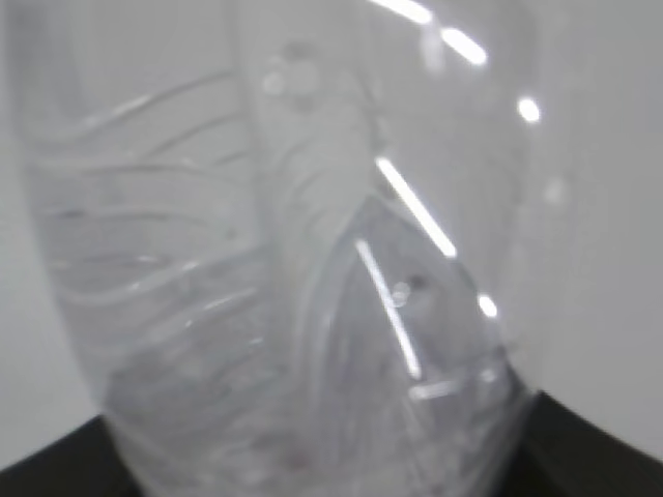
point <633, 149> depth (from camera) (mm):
308
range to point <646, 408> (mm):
279
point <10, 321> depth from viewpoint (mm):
289
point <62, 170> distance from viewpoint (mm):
288
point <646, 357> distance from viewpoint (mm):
282
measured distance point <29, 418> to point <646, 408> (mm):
341
